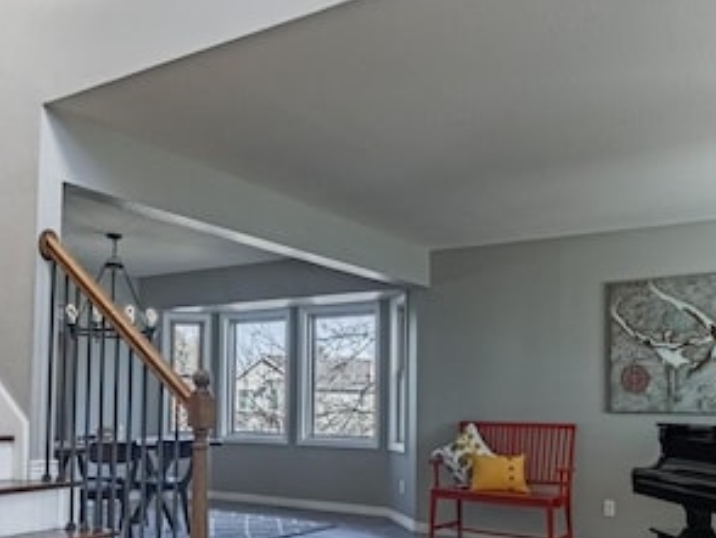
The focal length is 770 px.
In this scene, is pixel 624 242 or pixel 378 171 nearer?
pixel 378 171

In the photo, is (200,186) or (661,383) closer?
(200,186)

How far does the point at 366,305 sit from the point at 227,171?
3.37 meters

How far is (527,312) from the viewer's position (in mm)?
6053

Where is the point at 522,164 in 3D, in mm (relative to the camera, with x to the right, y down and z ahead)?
(864, -533, 4290)

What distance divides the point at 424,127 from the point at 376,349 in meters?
3.91

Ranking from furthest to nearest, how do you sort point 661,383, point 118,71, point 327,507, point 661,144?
1. point 327,507
2. point 661,383
3. point 661,144
4. point 118,71

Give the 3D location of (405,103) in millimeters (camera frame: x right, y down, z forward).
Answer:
(192, -686, 3438)

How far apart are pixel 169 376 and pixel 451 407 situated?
3908 mm

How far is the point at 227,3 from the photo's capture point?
2.85 metres

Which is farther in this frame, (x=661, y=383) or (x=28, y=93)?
(x=661, y=383)

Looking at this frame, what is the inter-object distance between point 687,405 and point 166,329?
217 inches

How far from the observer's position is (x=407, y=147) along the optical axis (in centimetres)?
400

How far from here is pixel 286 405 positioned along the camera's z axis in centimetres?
771

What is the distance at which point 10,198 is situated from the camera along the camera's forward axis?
342cm

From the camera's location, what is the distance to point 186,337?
861 cm

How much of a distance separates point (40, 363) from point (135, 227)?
9.60 ft

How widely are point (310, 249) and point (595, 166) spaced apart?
1.81 m

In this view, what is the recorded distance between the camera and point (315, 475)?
7327mm

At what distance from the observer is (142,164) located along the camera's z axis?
388cm

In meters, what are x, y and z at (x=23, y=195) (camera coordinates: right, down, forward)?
(-1.49, -0.31, 3.38)

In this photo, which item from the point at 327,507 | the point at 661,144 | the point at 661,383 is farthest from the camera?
the point at 327,507

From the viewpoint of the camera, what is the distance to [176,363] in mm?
8676
